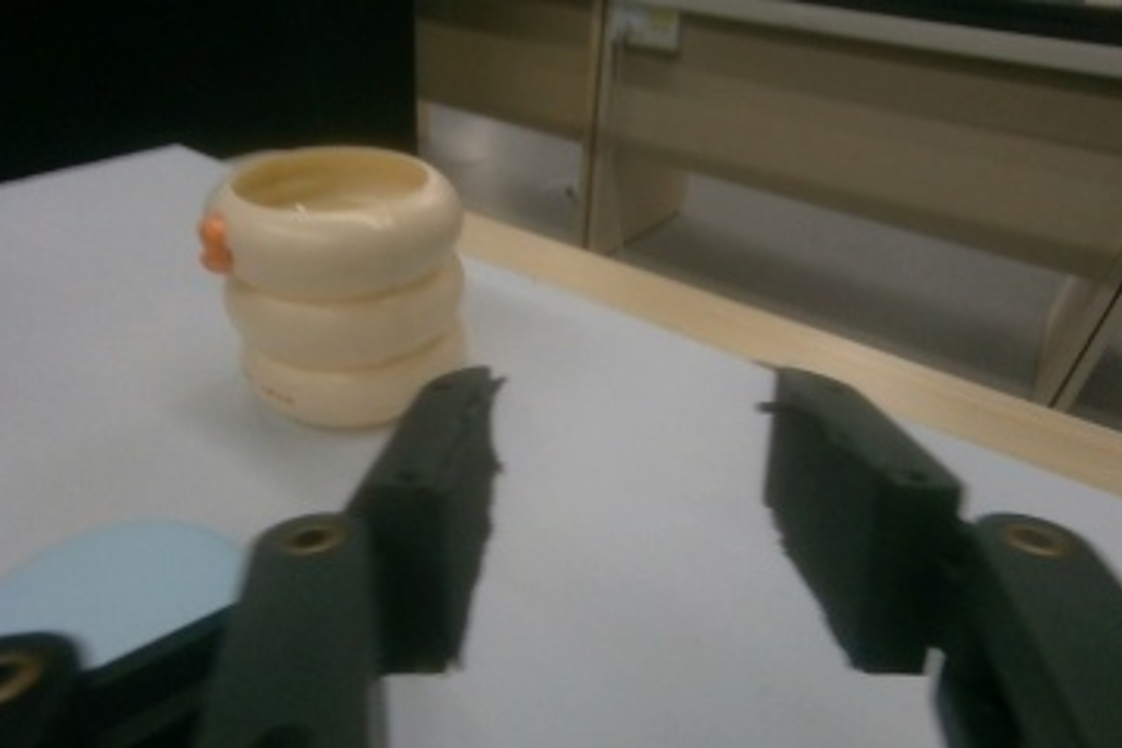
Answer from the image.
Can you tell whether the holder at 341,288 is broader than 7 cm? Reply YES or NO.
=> YES
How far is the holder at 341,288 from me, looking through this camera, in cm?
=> 25.7
